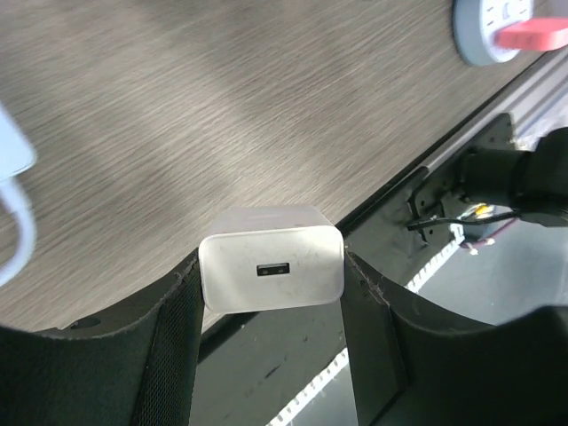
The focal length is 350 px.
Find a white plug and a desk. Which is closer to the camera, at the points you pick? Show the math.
White plug: pixel (271, 253), depth ≈ 12.8 cm
Desk: pixel (223, 106), depth ≈ 25.3 cm
Depths: 12.8 < 25.3
Closer to the camera: white plug
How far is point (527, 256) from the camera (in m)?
0.554
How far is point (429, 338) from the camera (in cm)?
6.2
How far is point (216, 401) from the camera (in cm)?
29.4
